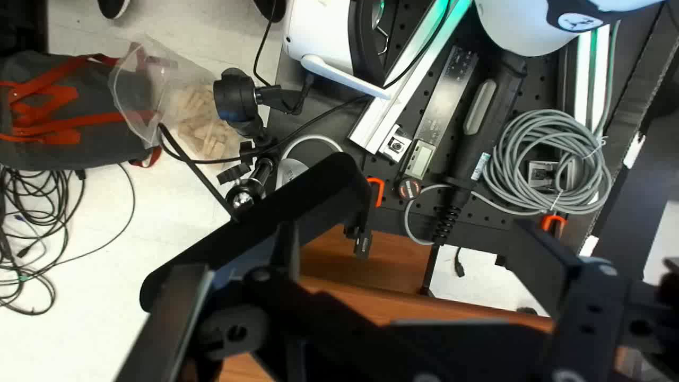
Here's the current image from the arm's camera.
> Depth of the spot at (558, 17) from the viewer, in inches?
Roughly 15.1in
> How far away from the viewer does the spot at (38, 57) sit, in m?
Roughly 1.006m
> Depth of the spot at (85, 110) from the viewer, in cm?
Roughly 104.0cm
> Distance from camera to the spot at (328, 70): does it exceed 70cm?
No
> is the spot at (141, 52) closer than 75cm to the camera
No
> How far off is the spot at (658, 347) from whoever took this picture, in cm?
Roughly 11.3cm
